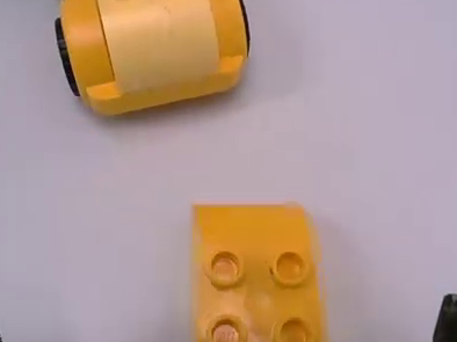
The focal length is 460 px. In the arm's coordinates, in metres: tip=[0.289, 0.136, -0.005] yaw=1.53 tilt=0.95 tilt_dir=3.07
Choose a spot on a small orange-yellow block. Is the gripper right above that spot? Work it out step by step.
Small orange-yellow block: pixel (258, 339)
Going straight down, the gripper lands at: (214, 329)
Offset right in the picture ≈ 0.010 m
Offset up in the picture ≈ -0.002 m
Picture right, in the arm's axes = (cos(yaw), sin(yaw)) = (cos(1.53), sin(1.53)) = (0.041, 0.999)
Picture up, in the arm's axes = (-sin(yaw), cos(yaw)) = (-0.999, 0.041)
Move = offset right · picture right + offset up · picture up = 0.010 · (0.041, 0.999) + (-0.002) · (-0.999, 0.041) = (0.002, 0.010) m
Goal = tip + move = (0.289, 0.136) + (0.002, 0.010) = (0.291, 0.146) m
Length of the move = √(0.002² + 0.010²) = 0.010 m
Lined up (within 0.02 m)? 0.010 < 0.02, so yes
